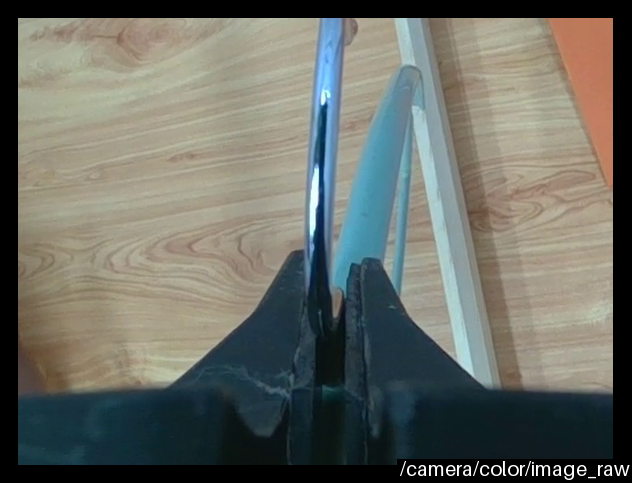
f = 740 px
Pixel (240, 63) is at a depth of 55 centimeters.
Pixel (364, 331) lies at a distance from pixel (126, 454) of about 7 centimeters.
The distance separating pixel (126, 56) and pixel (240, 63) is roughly 10 centimeters.
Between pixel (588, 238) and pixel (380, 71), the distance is 18 centimeters.
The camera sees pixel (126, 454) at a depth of 3 centimeters.
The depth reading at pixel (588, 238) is 46 centimeters.
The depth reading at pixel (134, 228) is 58 centimeters.
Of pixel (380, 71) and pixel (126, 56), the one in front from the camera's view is pixel (380, 71).
